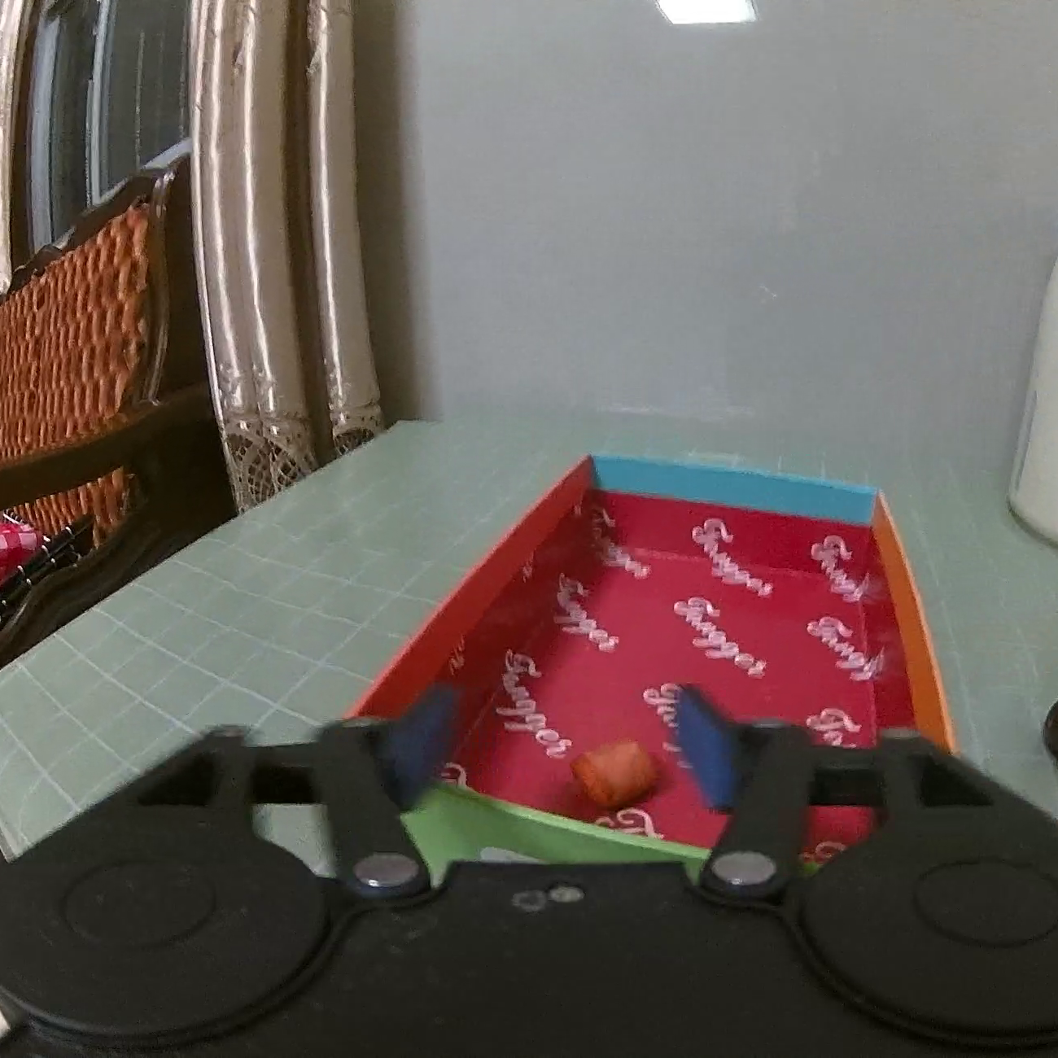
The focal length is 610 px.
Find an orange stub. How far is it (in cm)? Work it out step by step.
Pixel: (616, 773)
Edge pixels: (583, 791), (651, 757)
Apparent size = sqrt((651 - 583)^2 + (791 - 757)^2) = 76 px
Real size ≈ 2.5 cm
Distance = focal length * real size / apparent size = 610 * 2.5 / 76 = 20.1 cm
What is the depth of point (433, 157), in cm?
52.8
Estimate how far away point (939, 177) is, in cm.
36.9
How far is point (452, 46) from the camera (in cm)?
46.2
